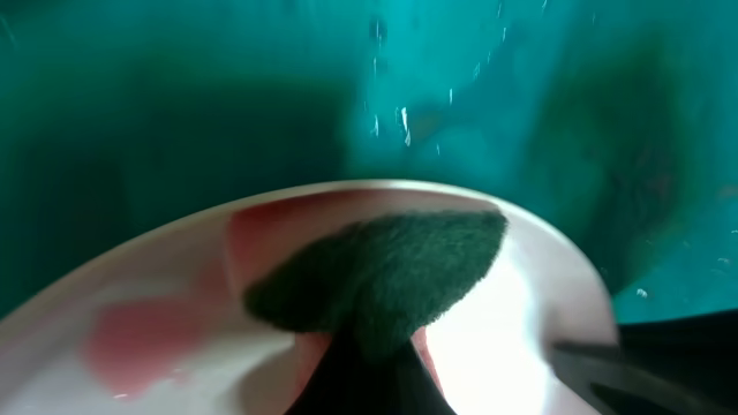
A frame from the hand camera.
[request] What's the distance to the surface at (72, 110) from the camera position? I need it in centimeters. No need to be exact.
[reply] 8 cm.
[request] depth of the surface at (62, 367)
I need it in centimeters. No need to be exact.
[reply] Somewhere near 9 cm.
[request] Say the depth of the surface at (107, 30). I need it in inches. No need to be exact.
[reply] About 3 in.
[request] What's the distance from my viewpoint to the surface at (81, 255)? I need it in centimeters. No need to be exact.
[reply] About 8 cm.
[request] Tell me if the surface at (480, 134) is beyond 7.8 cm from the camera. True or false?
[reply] True.
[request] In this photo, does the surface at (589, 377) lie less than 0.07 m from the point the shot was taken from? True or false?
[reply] False.
